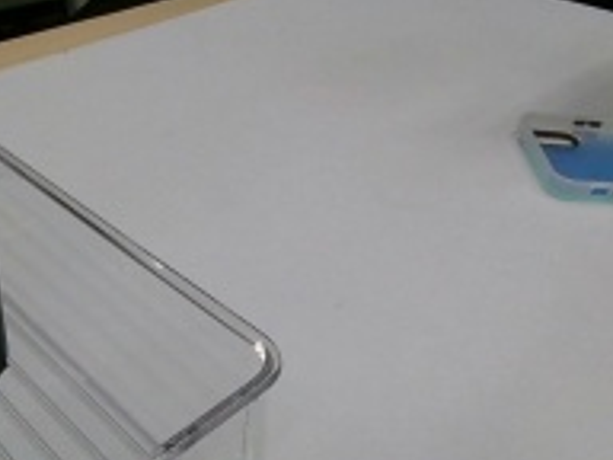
How far off is pixel column 397, row 62 from whoever took this picture?
[A] 484 mm
[B] 844 mm
Answer: A
I want to know how far pixel column 573, row 154 is from the camera.
[A] 377 mm
[B] 578 mm
Answer: A
Please determine whether pixel column 499, row 81 is closer to the camera than pixel column 317, row 209.
[A] No
[B] Yes
Answer: A
Quick one: depth of pixel column 435, row 381?
[A] 129 mm
[B] 69 mm
[C] 243 mm
Answer: C
I need the actual distance from pixel column 435, row 381 to pixel column 605, row 445, not the on-screen one.
[A] 35 mm
[B] 57 mm
Answer: B
Guess how far pixel column 263, row 138 is from the lens.
[A] 695 mm
[B] 210 mm
[C] 382 mm
Answer: C
